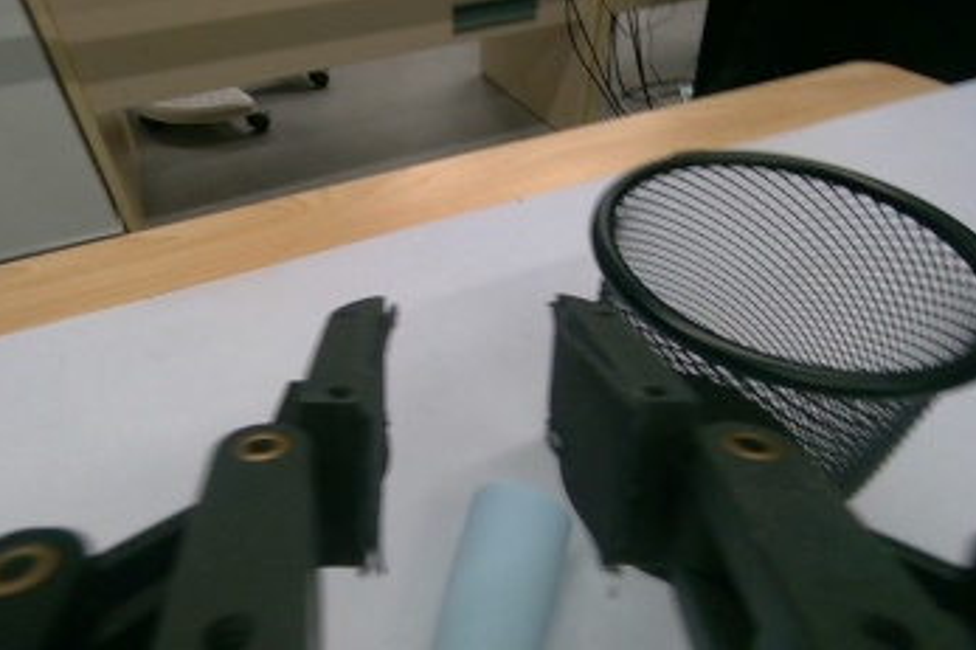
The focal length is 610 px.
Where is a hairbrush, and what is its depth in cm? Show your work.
Position in the image: (504, 572)
Endpoints: (452, 559), (561, 588)
Size in pixels = √((561 − 452)² + (588 − 559)²) = 113 px
True size ≈ 3.1 cm
Distance from the camera = focal length × true size / size in pixels = 610 × 3.1 / 113 = 16.7 cm
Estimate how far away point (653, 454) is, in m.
0.075
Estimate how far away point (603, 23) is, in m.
1.396
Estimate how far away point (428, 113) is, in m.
1.785
